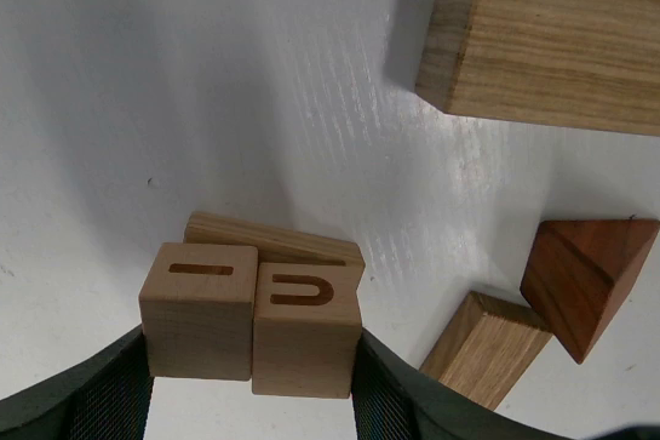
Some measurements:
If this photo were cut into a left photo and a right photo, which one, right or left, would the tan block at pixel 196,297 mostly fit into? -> Left
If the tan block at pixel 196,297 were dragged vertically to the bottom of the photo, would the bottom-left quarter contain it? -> Yes
